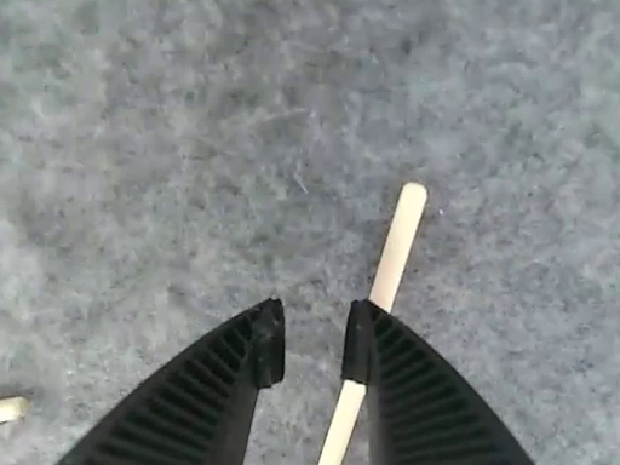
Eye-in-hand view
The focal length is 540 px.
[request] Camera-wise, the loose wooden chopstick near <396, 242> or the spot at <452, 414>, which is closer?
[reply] The spot at <452, 414> is nearer the lens.
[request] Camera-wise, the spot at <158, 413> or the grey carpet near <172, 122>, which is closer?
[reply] The spot at <158, 413> is nearer the lens.
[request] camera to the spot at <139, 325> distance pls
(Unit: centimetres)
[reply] 14.0 centimetres, roughly.
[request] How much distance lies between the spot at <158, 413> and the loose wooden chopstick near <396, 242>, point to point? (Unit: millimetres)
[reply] Around 63 millimetres, point to point.
